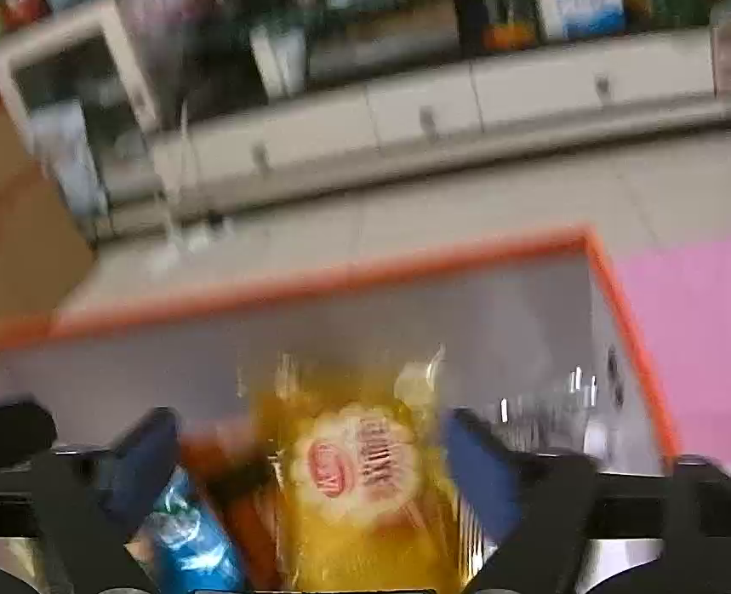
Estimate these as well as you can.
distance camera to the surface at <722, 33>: 1.2 m
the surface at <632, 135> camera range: 1.4 m
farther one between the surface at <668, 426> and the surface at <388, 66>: the surface at <388, 66>
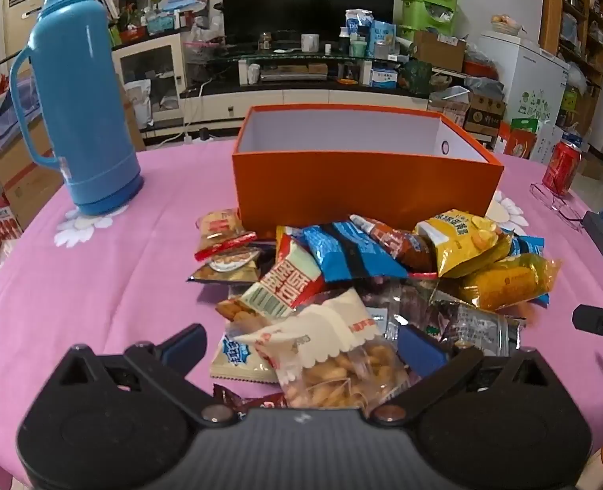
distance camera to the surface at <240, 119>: 1.5 m
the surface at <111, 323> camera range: 0.2 m
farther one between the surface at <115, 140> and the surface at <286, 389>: the surface at <115, 140>
